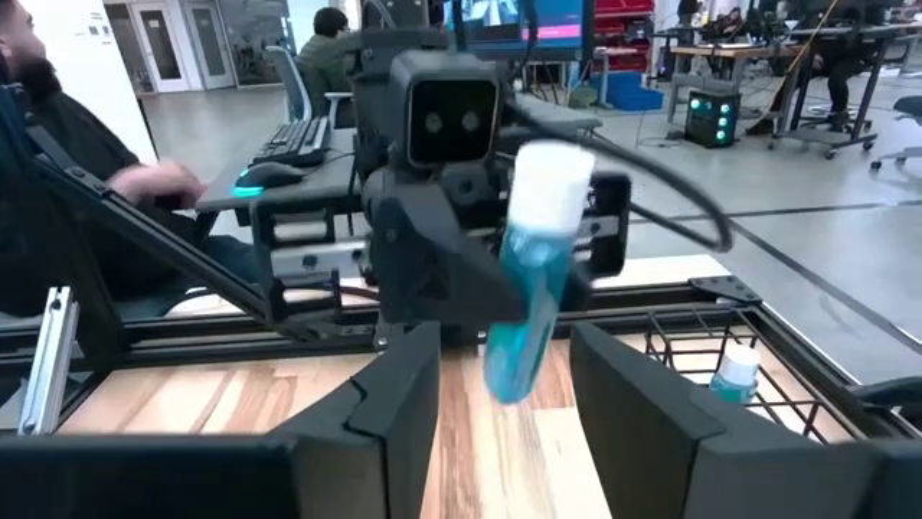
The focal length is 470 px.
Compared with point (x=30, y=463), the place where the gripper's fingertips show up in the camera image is higher.
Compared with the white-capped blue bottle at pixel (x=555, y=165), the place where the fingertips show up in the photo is lower.
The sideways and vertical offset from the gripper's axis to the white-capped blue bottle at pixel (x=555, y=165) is 1.5 cm right and 3.5 cm up.
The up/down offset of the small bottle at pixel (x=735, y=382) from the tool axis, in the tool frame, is 14.1 cm down.
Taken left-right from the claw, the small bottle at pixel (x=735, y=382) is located 18.3 cm right.
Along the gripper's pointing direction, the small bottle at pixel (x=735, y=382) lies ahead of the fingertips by 18.1 cm.
